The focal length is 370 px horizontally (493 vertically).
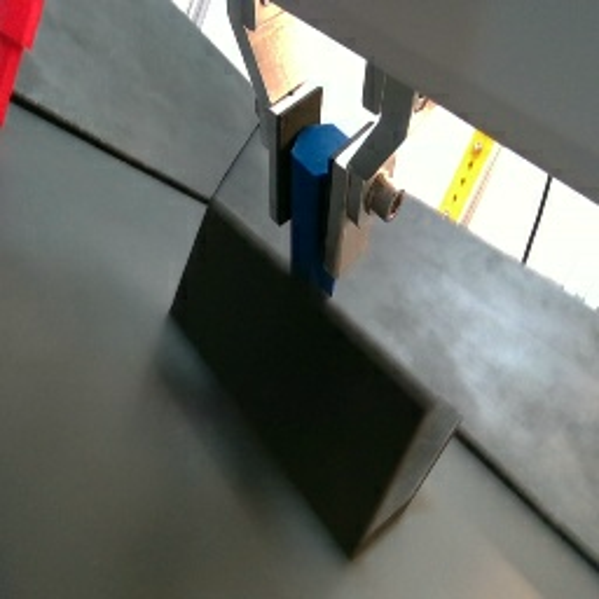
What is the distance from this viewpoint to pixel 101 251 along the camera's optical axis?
191mm

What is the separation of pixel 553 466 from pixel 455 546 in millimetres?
184

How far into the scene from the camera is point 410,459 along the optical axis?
0.119 metres

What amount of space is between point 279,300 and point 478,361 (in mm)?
275

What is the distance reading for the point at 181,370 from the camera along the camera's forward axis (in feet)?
0.484

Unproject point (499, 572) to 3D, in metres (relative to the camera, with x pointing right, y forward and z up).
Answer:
(0.097, 0.171, -0.095)

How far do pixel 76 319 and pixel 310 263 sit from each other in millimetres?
88

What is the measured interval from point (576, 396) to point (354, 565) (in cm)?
30.7

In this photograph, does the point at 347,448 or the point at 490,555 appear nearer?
the point at 347,448

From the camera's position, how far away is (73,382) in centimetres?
10.7

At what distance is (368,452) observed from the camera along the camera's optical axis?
0.118 m

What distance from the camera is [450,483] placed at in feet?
0.732

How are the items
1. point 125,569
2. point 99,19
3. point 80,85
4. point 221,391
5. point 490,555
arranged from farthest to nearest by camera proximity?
1. point 99,19
2. point 80,85
3. point 490,555
4. point 221,391
5. point 125,569

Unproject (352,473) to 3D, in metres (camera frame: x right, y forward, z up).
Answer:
(0.020, 0.120, -0.042)

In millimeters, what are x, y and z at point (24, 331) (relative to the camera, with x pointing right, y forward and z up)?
(-83, 112, -7)

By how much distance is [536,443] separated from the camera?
0.983 ft

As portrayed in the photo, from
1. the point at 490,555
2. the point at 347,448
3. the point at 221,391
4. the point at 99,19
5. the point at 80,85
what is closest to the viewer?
the point at 347,448

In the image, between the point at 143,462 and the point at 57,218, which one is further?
the point at 57,218

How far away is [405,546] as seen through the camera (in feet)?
0.465

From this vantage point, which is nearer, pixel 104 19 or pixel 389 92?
pixel 389 92

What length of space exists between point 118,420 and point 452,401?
297 mm

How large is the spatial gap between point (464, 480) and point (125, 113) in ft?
1.405

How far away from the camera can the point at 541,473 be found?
0.287 meters
